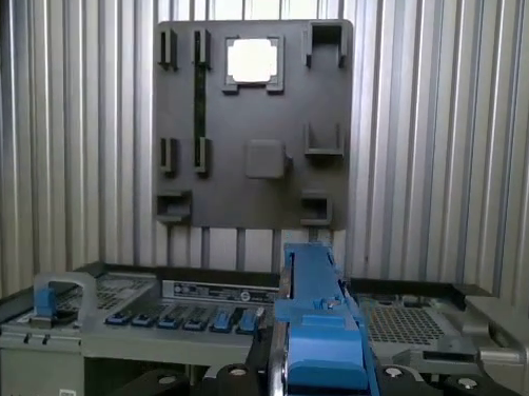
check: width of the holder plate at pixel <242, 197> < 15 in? yep
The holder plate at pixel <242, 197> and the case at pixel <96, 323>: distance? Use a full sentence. As the crow flies, the holder plate at pixel <242, 197> to the case at pixel <96, 323> is 19.4 cm.
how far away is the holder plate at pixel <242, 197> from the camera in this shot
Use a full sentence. Measured from the camera, the holder plate at pixel <242, 197> is 44.6 cm away.
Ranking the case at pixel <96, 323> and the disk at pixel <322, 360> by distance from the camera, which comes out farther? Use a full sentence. Of the case at pixel <96, 323> and the disk at pixel <322, 360>, the one with the larger depth is the case.
